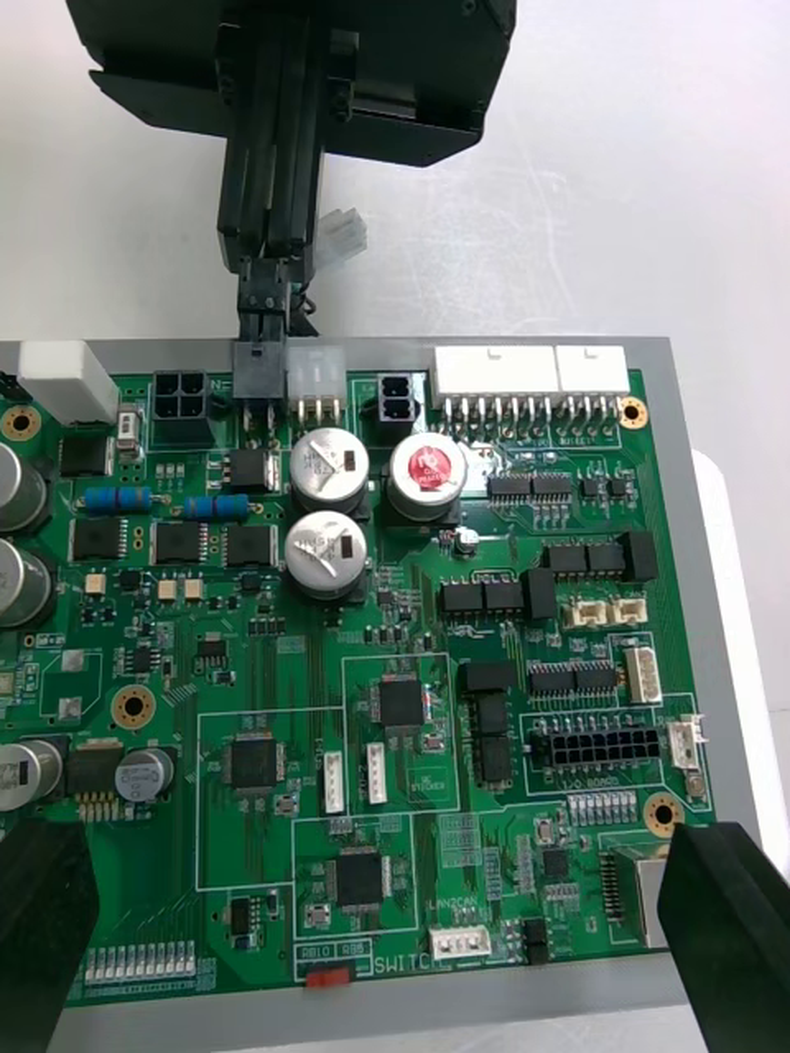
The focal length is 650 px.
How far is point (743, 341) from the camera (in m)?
0.37
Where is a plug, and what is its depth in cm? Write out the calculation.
Pixel: (257, 366)
Opposite edges: (232, 371), (285, 371)
Apparent size = 285 - 232 = 53 px
Actual size ≈ 1.2 cm
Distance = focal length · actual size / apparent size = 650 · 1.2 / 53 = 14.7 cm
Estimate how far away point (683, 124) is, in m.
0.41
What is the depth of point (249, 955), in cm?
13.2
